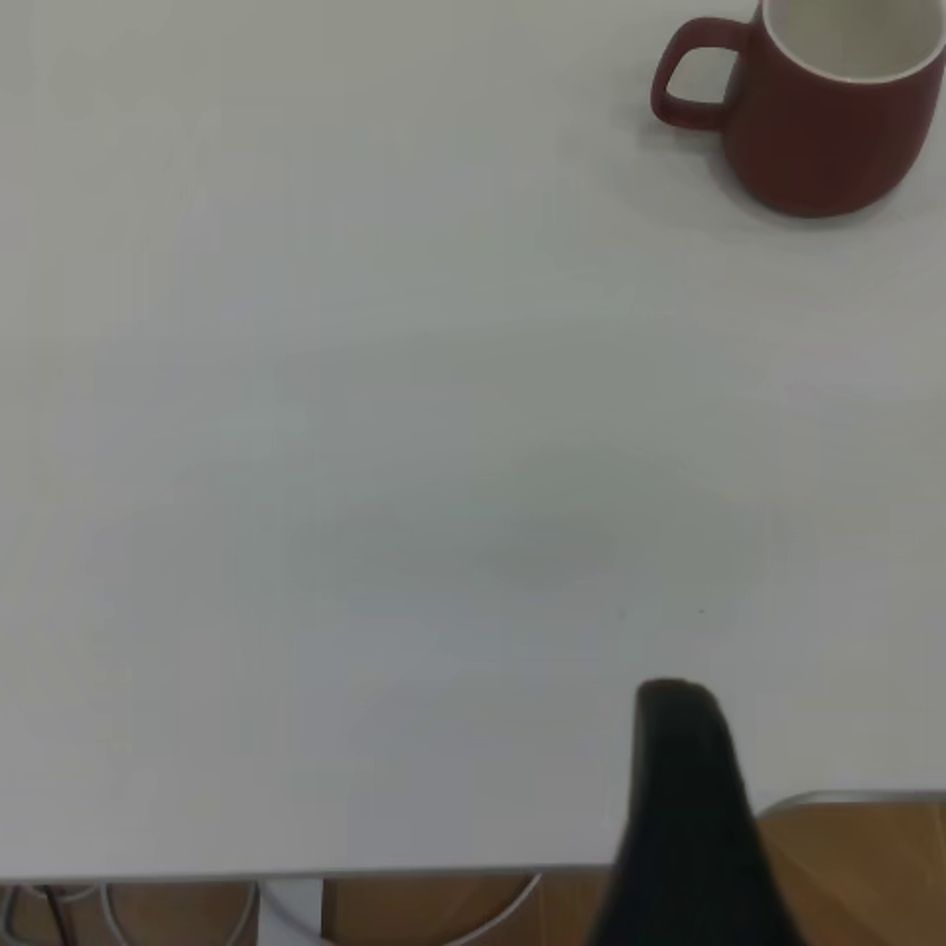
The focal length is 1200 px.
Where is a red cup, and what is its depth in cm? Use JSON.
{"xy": [824, 113], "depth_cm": 50.5}
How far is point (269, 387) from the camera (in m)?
0.541
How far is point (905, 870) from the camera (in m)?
1.324
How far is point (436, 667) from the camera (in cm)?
48.7
